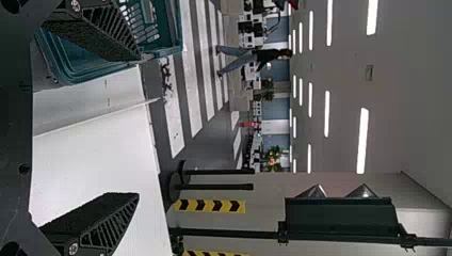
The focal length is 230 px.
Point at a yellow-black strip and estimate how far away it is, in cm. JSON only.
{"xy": [202, 205], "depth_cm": 250.4}
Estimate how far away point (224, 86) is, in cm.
581.5
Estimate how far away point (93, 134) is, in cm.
41.8
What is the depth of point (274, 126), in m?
12.339
